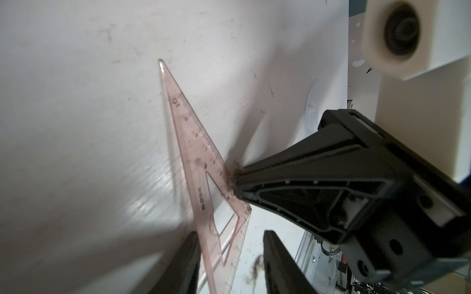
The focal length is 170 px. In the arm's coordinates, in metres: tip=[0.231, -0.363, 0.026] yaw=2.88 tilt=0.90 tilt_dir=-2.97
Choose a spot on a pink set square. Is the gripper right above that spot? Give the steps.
Pink set square: at (188, 132)
Spot straight below the gripper: (211, 224)
Offset right in the image: about -0.016 m
Offset up in the image: about 0.056 m
Image right, in the arm's axes = (cos(yaw), sin(yaw)) = (cos(2.88), sin(2.88)) = (-0.966, 0.259)
Image up, in the arm's axes = (-sin(yaw), cos(yaw)) = (-0.259, -0.966)
Move = offset right * image right + offset up * image up = -0.016 * (-0.966, 0.259) + 0.056 * (-0.259, -0.966) = (0.001, -0.058) m
New position = tip + move = (0.231, -0.363) + (0.001, -0.058) = (0.232, -0.421) m
Length of the move = sqrt(0.001^2 + (-0.058)^2) = 0.058 m
Lined up (within 0.02 m)? 0.058 >= 0.02, so no
